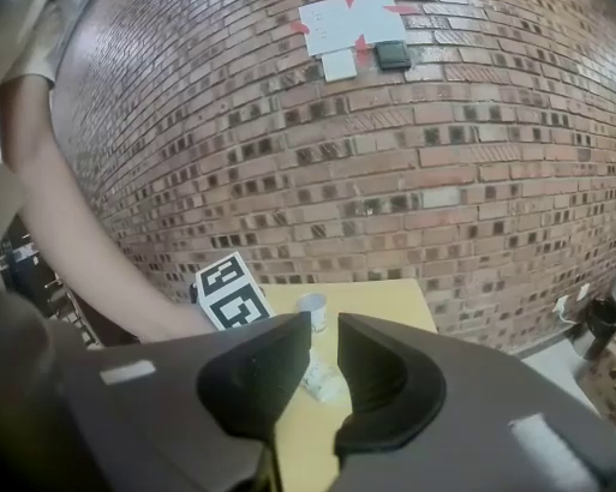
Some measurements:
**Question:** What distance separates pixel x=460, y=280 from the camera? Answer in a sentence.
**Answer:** The camera is 51.4 cm from pixel x=460, y=280.

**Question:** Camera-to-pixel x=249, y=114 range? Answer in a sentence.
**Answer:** Its depth is about 48.3 cm.

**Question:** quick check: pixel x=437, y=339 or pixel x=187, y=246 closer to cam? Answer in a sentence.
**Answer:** The closer one is pixel x=437, y=339.

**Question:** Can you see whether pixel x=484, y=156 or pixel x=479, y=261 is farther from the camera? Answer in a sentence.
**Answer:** I'd go with pixel x=479, y=261.

